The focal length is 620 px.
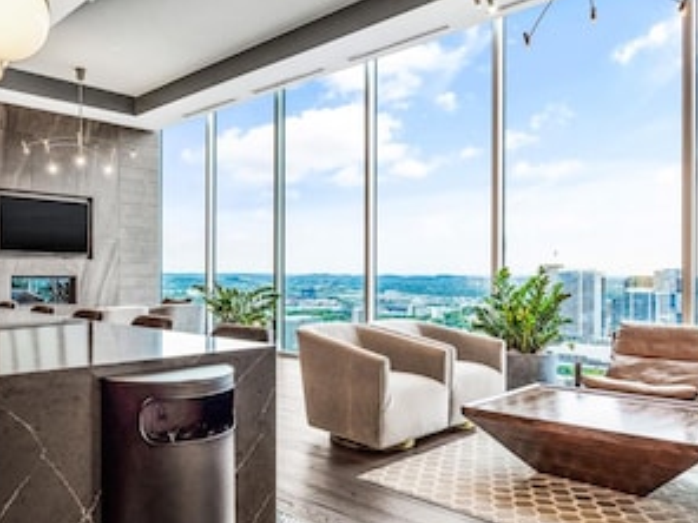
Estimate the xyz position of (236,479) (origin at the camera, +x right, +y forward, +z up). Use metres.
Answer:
(-0.41, 2.15, -0.77)

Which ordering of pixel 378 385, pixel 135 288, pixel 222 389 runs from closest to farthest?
pixel 222 389 < pixel 378 385 < pixel 135 288

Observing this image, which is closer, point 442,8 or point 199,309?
point 442,8

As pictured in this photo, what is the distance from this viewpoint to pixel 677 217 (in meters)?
5.51

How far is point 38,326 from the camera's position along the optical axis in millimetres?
2616

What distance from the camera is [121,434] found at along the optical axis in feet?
5.38

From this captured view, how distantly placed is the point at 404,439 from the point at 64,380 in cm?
277

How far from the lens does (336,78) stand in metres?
7.45

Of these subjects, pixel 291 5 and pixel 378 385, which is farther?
pixel 291 5

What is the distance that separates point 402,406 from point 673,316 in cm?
267

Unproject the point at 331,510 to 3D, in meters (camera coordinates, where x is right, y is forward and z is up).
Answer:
(-0.11, 2.99, -1.18)

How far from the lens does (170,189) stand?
9.27 meters

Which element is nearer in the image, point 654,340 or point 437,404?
point 437,404

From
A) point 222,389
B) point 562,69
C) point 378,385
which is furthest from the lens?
point 562,69

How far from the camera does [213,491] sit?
5.69ft

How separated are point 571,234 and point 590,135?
843 millimetres

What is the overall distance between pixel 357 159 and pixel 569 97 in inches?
86.3

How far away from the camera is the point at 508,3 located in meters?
5.40

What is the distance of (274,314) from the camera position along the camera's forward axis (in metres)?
7.97

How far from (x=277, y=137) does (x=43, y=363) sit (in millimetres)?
6643

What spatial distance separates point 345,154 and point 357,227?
33.8 inches

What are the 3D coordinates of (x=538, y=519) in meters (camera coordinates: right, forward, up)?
(0.80, 3.08, -1.17)

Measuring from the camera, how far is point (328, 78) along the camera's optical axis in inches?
295
